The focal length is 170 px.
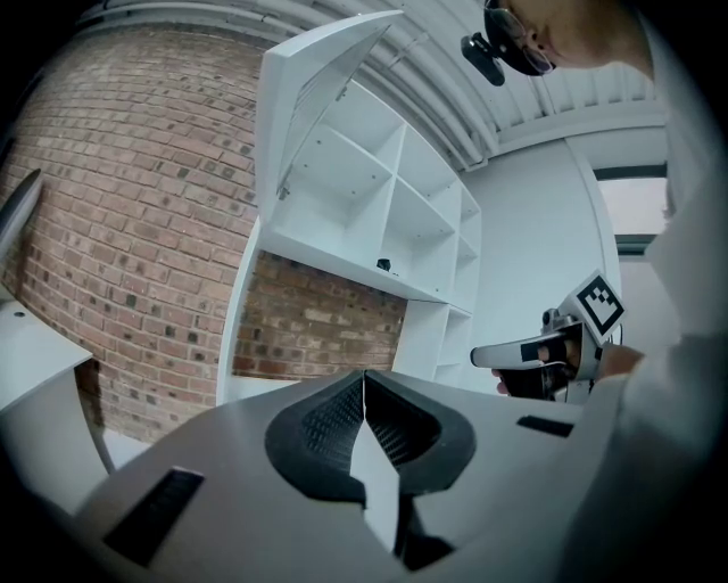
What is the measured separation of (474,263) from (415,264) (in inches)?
14.22

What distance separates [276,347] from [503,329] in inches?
51.26

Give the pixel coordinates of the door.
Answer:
(324, 85)

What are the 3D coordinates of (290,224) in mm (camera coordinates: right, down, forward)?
(-247, -218, 541)

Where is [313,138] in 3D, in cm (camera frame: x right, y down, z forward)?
(-14.0, -42.6, 38.4)

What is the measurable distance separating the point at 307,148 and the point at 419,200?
1.364ft

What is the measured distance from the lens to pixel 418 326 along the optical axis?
763 millimetres

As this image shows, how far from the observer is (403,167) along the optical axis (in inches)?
29.78

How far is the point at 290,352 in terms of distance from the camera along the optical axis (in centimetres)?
62.4

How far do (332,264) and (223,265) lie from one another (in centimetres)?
38.2

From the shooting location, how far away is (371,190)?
56.7cm

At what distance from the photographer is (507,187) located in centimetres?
105.2

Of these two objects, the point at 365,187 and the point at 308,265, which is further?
the point at 308,265

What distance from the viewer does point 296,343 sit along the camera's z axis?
63.6 centimetres

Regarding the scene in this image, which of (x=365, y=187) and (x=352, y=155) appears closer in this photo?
(x=352, y=155)

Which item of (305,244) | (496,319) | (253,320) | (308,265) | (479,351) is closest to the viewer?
(479,351)

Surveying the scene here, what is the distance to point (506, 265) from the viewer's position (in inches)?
39.57

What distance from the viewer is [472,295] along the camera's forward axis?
2.734 feet
